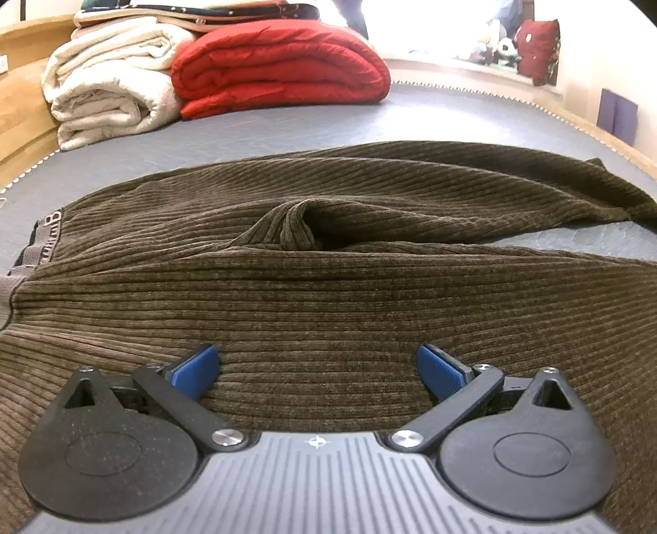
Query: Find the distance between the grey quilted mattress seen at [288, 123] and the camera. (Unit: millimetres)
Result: 558 mm
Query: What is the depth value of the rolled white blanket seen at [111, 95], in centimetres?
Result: 64.0 cm
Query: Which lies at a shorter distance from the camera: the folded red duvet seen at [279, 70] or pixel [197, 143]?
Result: pixel [197, 143]
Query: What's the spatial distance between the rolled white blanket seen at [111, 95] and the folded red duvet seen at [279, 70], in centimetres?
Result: 52.6 cm
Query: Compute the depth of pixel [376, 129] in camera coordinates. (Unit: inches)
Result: 19.8 in
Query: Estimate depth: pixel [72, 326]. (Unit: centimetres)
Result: 16.6 cm
